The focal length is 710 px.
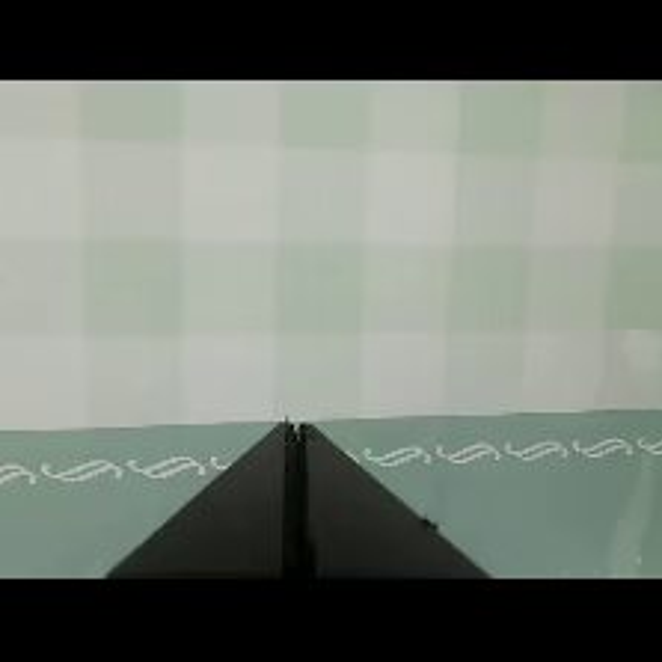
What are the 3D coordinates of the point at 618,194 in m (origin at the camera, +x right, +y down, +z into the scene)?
(0.132, -0.063, 0.333)

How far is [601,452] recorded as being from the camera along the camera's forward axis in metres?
0.351

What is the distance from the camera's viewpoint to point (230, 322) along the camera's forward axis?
301 millimetres

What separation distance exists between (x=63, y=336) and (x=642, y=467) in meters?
0.281

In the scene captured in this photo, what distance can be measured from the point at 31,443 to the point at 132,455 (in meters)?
0.041

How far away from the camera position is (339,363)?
1.033 ft

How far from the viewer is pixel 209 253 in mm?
295

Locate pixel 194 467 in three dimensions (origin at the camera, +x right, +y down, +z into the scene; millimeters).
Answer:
(-59, 59, 307)

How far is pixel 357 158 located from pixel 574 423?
0.163 meters

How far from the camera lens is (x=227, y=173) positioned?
292 millimetres

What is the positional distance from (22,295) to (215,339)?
7.9 centimetres

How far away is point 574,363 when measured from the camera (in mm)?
341

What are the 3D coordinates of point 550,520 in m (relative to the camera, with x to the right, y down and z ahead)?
(0.107, 0.093, 0.351)

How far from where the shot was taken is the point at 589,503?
354 mm

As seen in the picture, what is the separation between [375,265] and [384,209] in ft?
0.080

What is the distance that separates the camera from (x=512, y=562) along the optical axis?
1.146 ft

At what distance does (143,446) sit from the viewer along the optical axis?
30.0 centimetres

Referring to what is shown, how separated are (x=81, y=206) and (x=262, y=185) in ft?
0.240
